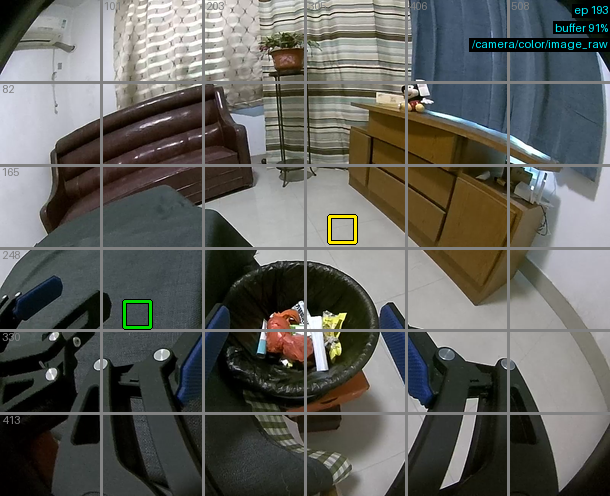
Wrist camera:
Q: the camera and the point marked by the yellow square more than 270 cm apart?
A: No
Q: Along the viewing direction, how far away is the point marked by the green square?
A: 19.8 cm
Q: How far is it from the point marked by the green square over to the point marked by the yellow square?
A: 118.0 cm
